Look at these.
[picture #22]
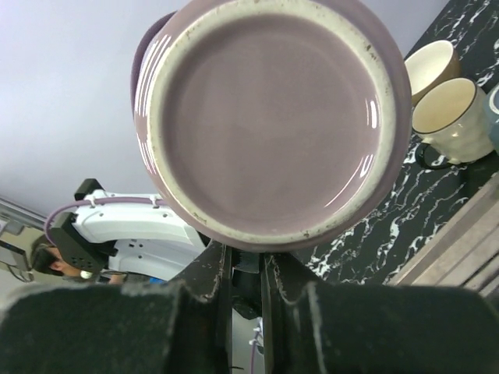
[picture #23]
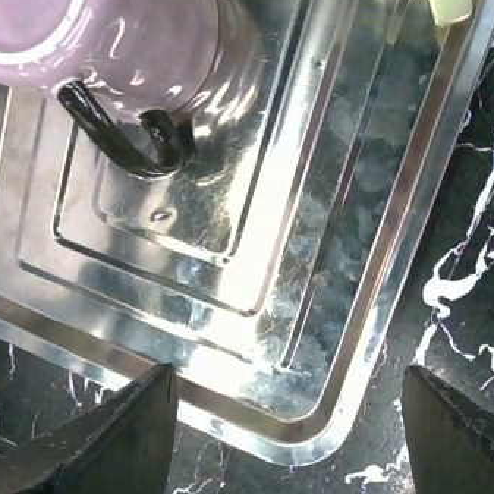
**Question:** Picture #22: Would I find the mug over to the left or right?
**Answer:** right

